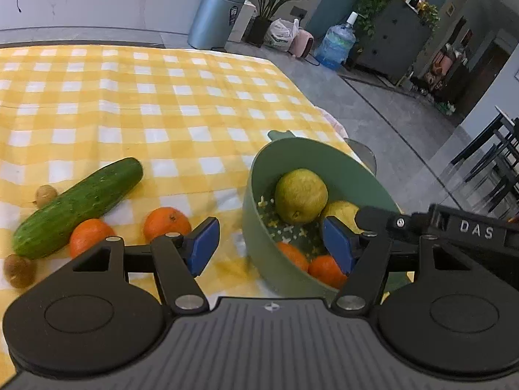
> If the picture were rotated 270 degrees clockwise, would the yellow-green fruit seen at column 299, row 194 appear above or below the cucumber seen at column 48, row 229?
above
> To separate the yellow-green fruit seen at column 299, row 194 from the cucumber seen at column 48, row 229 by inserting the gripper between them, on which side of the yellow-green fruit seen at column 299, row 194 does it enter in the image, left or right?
left
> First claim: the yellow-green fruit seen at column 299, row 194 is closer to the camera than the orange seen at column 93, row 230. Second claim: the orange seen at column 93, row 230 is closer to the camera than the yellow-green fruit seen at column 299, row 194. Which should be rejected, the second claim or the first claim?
the first claim
